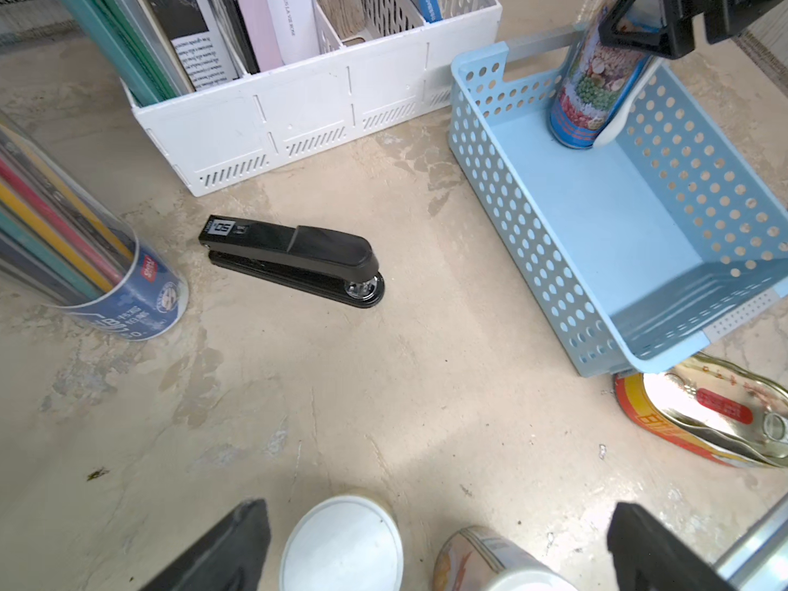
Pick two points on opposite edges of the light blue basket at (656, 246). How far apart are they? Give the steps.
True span ≈ 22.2 cm
Opposite edges: (506, 246), (713, 123)
Span in the image = √((713 − 506)² + (246 − 123)²) = 241 px
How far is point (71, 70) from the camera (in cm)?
37.0
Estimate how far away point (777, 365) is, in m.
0.36
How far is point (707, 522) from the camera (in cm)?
29.8
